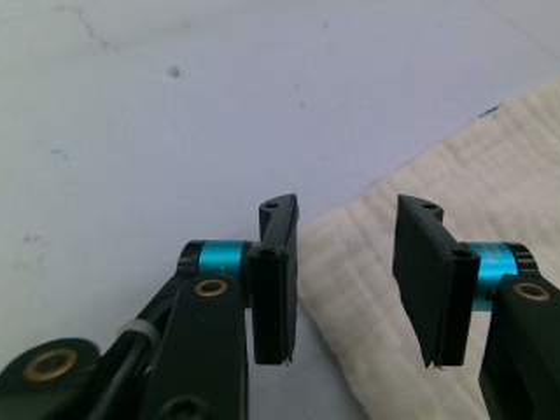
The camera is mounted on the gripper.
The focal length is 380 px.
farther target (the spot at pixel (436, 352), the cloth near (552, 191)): the cloth near (552, 191)
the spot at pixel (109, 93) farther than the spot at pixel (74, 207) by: 3 centimetres
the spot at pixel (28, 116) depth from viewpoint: 15 centimetres
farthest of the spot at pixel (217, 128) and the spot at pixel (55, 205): the spot at pixel (217, 128)
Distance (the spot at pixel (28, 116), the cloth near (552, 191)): 22 centimetres
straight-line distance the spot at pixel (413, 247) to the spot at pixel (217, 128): 10 centimetres
